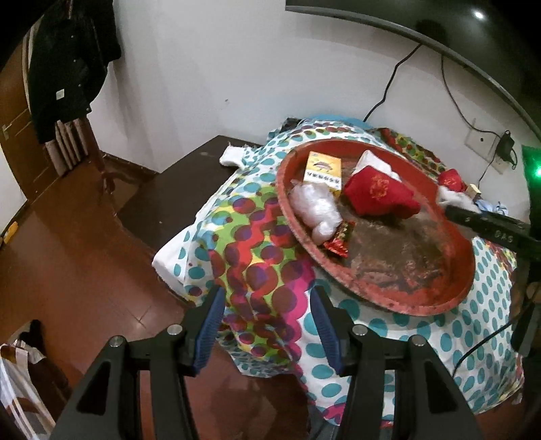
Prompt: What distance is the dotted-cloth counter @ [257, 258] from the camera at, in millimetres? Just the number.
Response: 216

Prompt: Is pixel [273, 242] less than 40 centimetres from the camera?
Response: yes

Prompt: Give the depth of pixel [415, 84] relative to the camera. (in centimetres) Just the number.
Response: 30.2

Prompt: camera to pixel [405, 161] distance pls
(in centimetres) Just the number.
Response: 32.1

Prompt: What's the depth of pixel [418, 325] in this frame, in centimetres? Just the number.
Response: 16.8

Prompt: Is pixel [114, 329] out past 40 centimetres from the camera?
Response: yes

